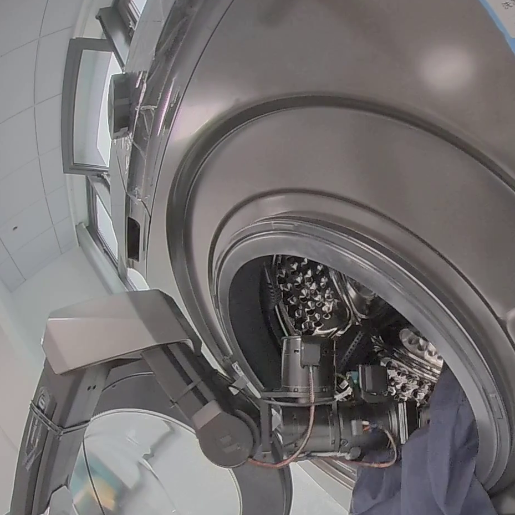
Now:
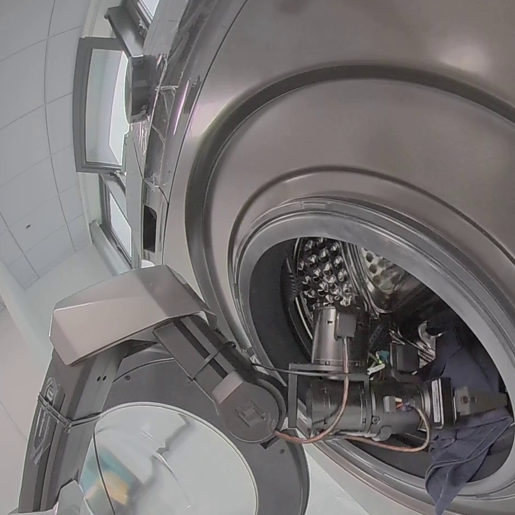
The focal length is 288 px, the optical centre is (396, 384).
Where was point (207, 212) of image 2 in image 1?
[187, 227]
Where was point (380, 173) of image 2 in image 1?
[342, 196]
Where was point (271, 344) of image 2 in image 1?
[251, 350]
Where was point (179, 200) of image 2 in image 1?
[161, 214]
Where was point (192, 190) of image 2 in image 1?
[172, 205]
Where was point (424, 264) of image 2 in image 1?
[384, 283]
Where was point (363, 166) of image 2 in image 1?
[327, 189]
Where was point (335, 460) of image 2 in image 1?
[318, 465]
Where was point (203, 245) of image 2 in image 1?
[184, 257]
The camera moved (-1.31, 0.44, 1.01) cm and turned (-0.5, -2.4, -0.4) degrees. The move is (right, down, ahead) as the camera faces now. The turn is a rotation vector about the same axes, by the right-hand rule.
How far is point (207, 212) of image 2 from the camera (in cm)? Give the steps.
In image 1: (187, 227)
Lens distortion: too large to triangulate
Estimated depth: about 19.6 cm
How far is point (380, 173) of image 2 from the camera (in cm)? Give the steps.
In image 1: (342, 196)
Lens distortion: too large to triangulate
Estimated depth: about 11.5 cm
